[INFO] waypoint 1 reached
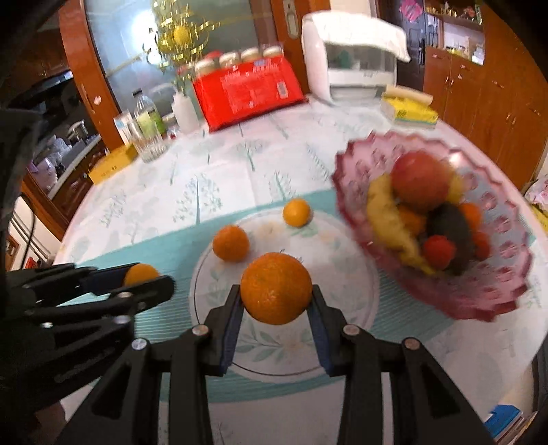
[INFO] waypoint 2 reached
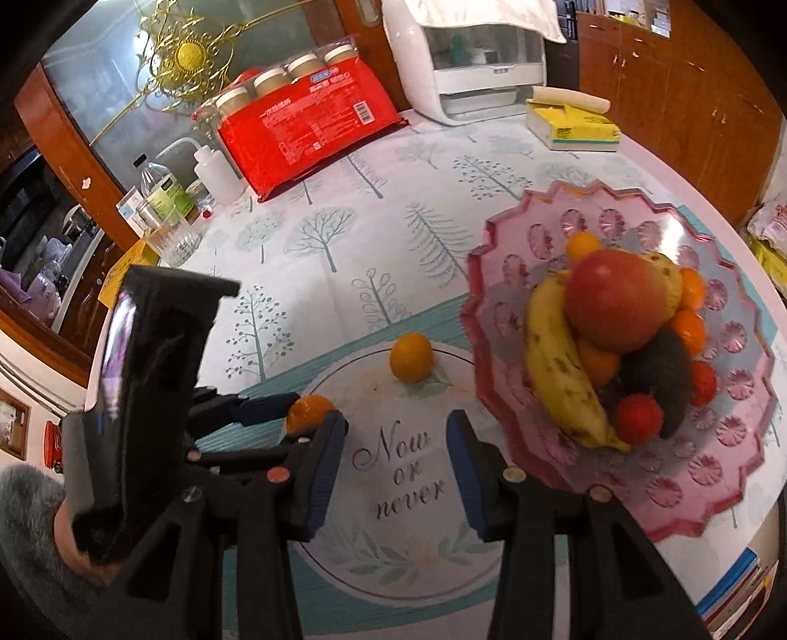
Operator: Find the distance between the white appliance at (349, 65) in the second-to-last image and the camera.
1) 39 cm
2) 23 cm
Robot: 1
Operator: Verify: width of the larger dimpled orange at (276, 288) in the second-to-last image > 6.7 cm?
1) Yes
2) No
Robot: 2
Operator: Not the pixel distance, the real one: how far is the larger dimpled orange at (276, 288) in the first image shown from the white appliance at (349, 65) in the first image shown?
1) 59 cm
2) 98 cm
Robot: 1
